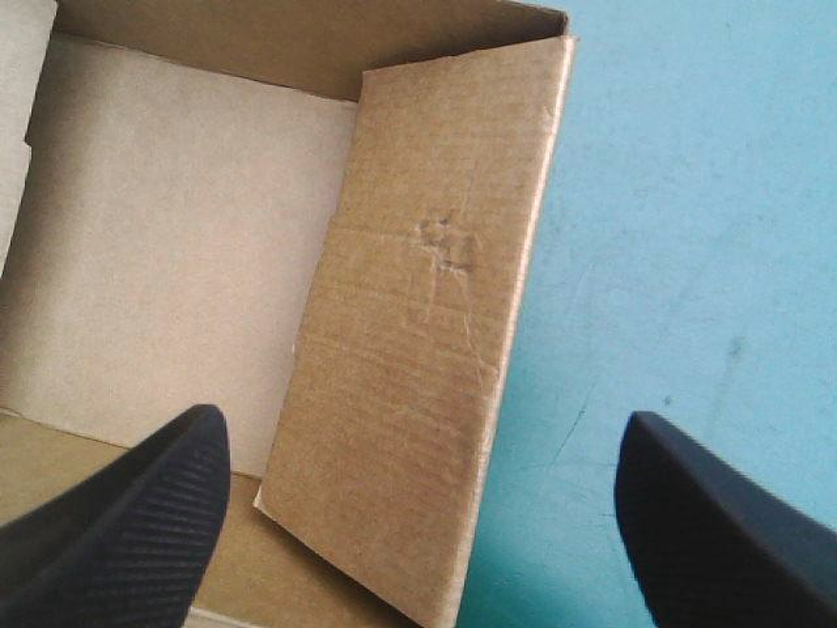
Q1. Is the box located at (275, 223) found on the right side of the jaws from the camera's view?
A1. no

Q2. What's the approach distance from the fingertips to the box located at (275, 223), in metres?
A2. 0.189 m or so.

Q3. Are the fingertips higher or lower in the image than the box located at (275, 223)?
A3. The fingertips are lower in the image.

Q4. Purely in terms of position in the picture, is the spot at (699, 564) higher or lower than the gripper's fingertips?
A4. In the picture, the spot at (699, 564) appears lower than the gripper's fingertips.

